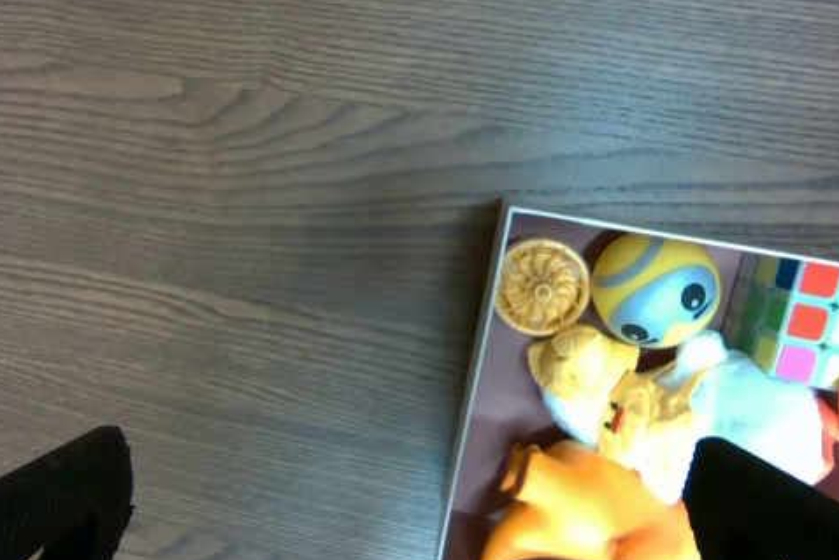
> Would the gripper still be short of the round toy at (659, 287) after advancing 6.5 cm in the direction it points?
Yes.
> how much to nudge the hand left or right for the colourful puzzle cube at (825, 322)
Answer in a sentence.
The side-to-side move that centers the gripper on the colourful puzzle cube at (825, 322) is 18.2 cm to the right.
> Give the depth of the colourful puzzle cube at (825, 322) relative to the camera. Answer in a sentence.
The colourful puzzle cube at (825, 322) appears at a camera distance of 24.8 cm.
